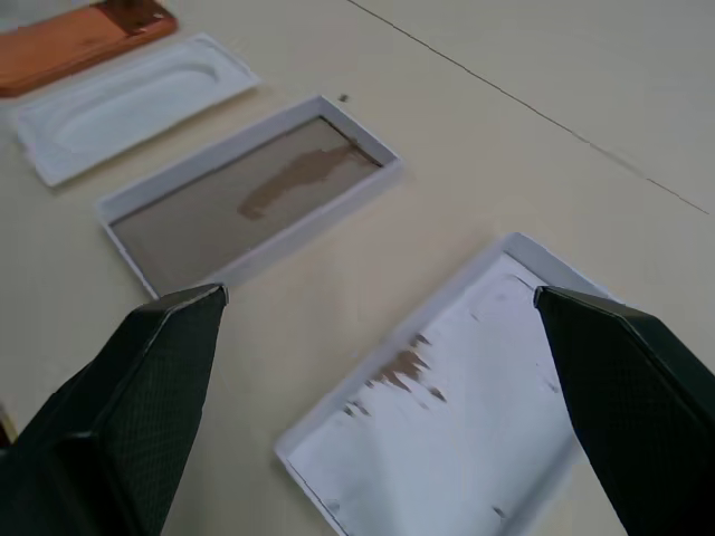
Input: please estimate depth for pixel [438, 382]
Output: around 230 mm
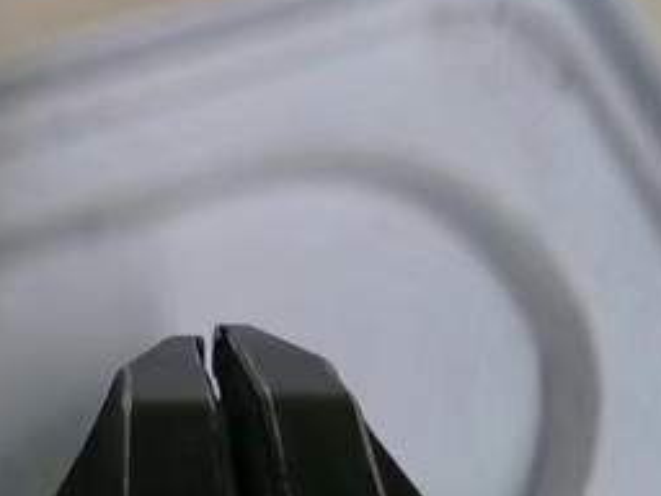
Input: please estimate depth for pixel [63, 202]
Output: around 117 mm
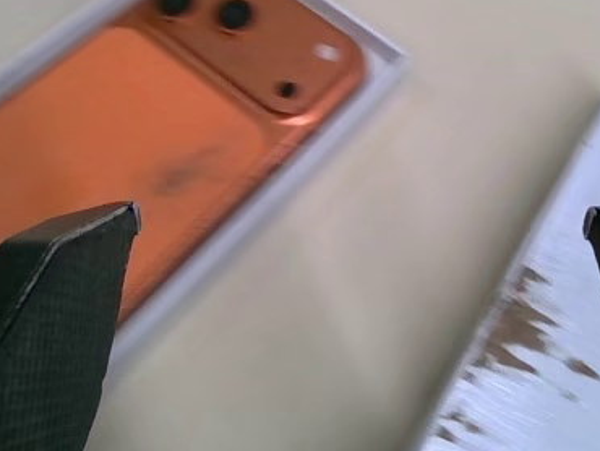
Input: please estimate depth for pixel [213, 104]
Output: around 193 mm
